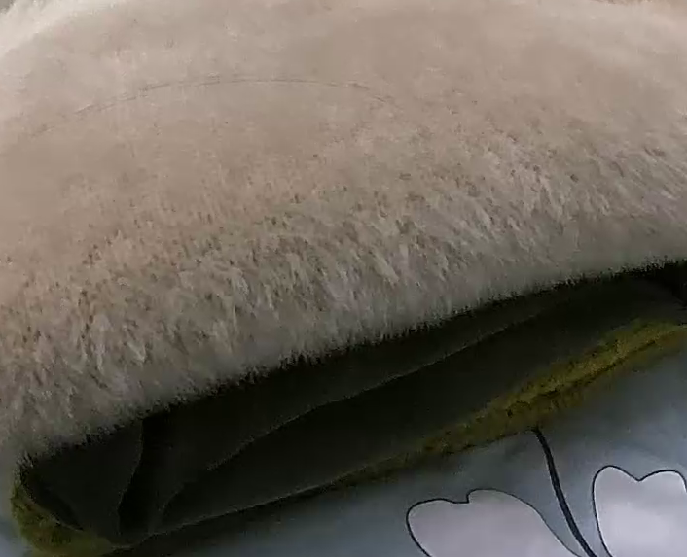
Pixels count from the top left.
Input: which is nearer, the spot at x=109, y=399 or the spot at x=616, y=134
1. the spot at x=616, y=134
2. the spot at x=109, y=399
Output: 2
Input: camera to the spot at x=259, y=191 longer than camera to the spot at x=668, y=81?
1. No
2. Yes
Output: 1
Input: What distance is the spot at x=494, y=121 from the camera at?
1. 20.8 centimeters
2. 13.0 centimeters
Output: 2
Input: Is the spot at x=524, y=444 at less than 41 centimeters from the camera?
1. Yes
2. No
Output: 1
Input: What distance is there between the spot at x=524, y=444 and the spot at x=494, y=121?
1. 18.5 centimeters
2. 9.3 centimeters
3. 13.2 centimeters
4. 26.1 centimeters
Output: 3
